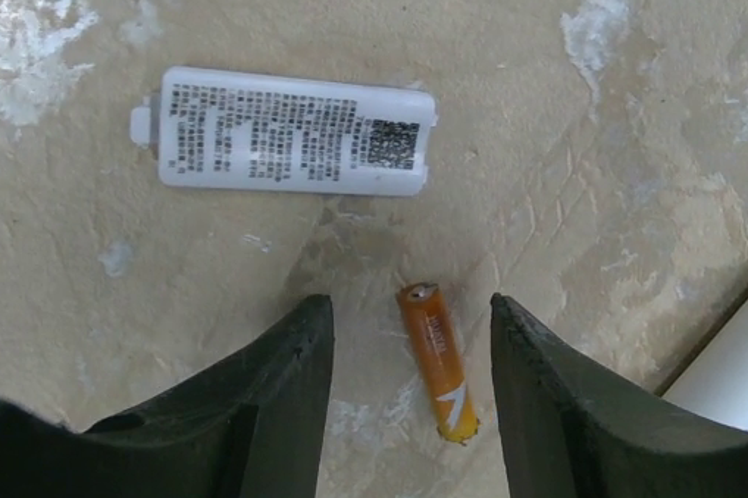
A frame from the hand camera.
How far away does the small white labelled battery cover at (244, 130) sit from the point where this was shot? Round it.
Around 0.13 metres.
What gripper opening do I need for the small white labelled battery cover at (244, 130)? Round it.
roughly 0.02 metres
